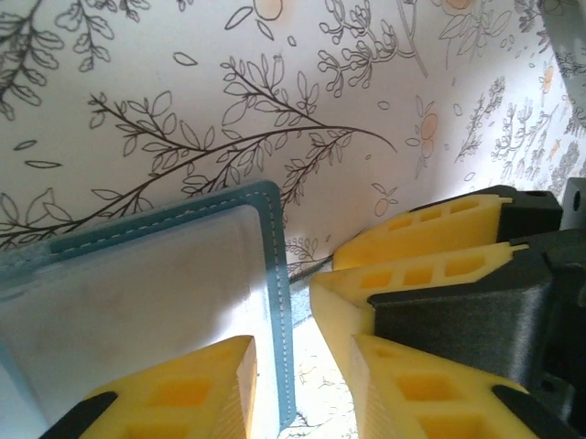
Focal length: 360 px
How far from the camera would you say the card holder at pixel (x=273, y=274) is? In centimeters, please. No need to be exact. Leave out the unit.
12

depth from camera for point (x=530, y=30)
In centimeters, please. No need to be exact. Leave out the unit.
19

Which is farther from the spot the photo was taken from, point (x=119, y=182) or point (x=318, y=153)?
point (x=318, y=153)

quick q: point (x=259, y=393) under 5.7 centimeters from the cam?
Nope.

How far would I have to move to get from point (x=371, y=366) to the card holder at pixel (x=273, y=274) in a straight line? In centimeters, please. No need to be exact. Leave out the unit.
5

